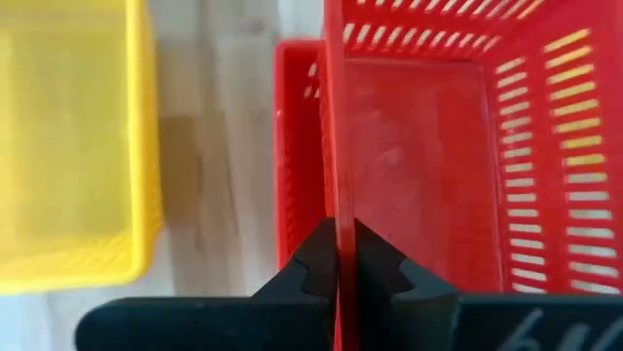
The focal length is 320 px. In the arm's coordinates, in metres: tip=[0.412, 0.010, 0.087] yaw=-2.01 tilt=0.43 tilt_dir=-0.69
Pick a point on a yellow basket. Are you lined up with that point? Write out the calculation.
Yellow basket: pixel (81, 208)
Going straight down, the gripper lands at: (313, 217)
Offset right in the picture ≈ -0.143 m
Offset up in the picture ≈ 0.007 m
Picture right, in the arm's axes = (cos(yaw), sin(yaw)) = (cos(-2.01), sin(-2.01)) = (-0.425, -0.905)
Picture up, in the arm's axes = (-sin(yaw), cos(yaw)) = (0.905, -0.425)
Move = offset right × picture right + offset up × picture up = -0.143 × (-0.425, -0.905) + 0.007 × (0.905, -0.425) = (0.067, 0.126) m
Target = tip + move = (0.412, 0.010) + (0.067, 0.126) = (0.479, 0.136) m
Length of the move = √(0.067² + 0.126²) = 0.143 m
Lined up (within 0.02 m)? 0.143 ≥ 0.02, so no
